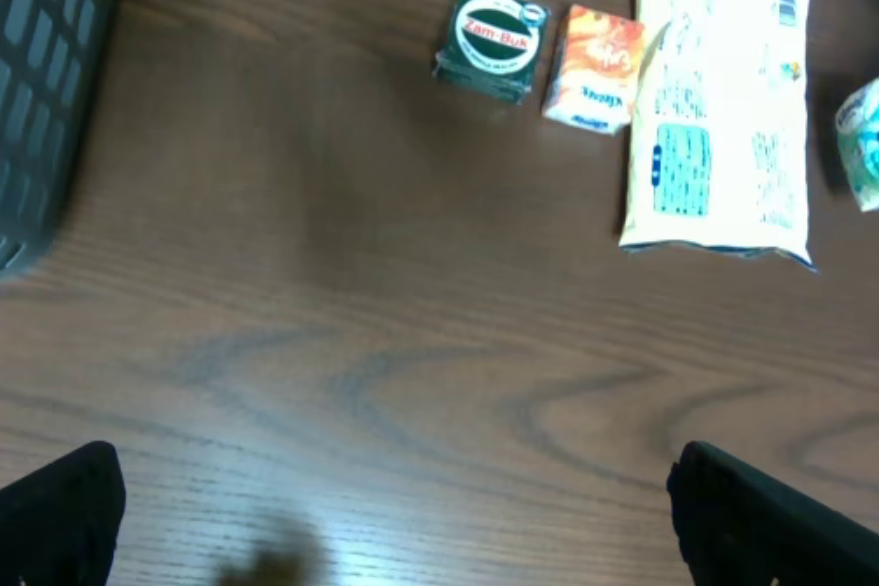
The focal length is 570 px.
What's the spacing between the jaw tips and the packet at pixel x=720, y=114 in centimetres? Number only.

36.9

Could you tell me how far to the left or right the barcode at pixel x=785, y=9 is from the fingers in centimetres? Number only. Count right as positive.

+26.4

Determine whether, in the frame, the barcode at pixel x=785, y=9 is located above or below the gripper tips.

above

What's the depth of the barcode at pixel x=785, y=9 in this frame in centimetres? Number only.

37.7

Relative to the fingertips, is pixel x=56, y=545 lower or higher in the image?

lower

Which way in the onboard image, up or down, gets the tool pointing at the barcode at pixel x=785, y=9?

up

